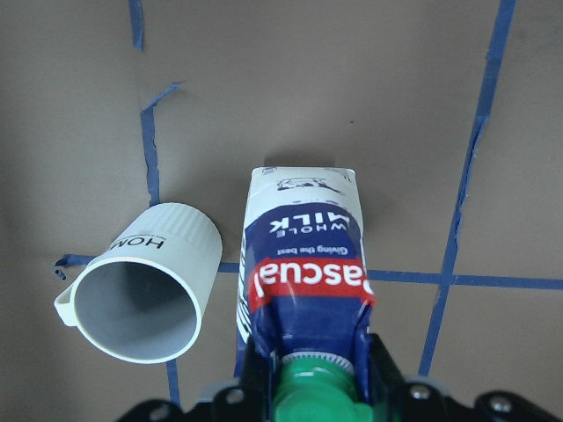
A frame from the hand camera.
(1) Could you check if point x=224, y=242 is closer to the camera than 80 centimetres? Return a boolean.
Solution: True
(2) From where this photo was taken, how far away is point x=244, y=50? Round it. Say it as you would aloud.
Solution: Twenty-eight centimetres
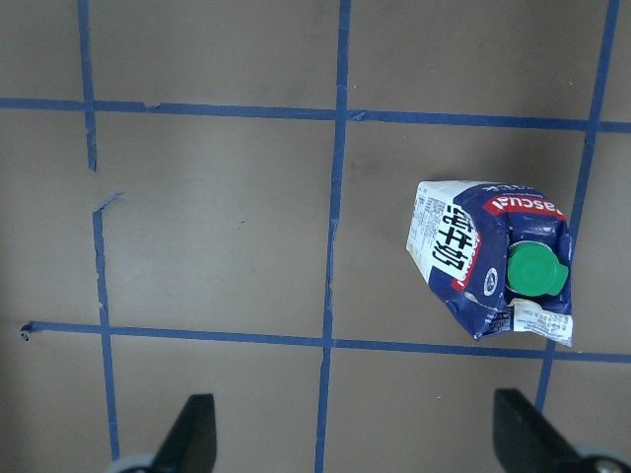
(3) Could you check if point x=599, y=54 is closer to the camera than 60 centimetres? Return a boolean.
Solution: True
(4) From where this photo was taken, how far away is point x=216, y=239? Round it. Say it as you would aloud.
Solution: Forty-seven centimetres
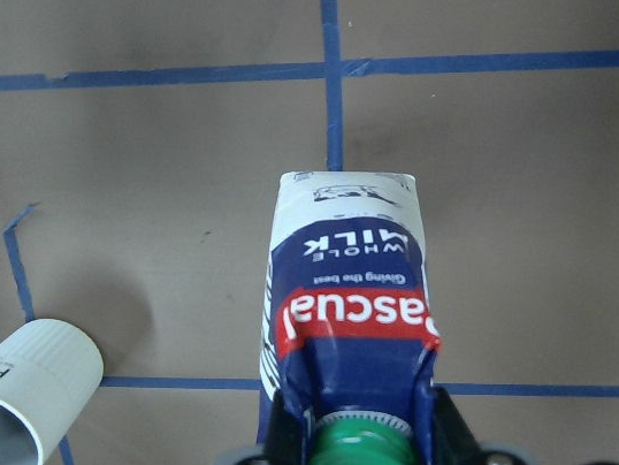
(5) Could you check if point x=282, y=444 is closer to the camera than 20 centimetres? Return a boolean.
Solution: True
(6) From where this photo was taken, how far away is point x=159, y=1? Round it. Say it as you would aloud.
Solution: Thirty-three centimetres
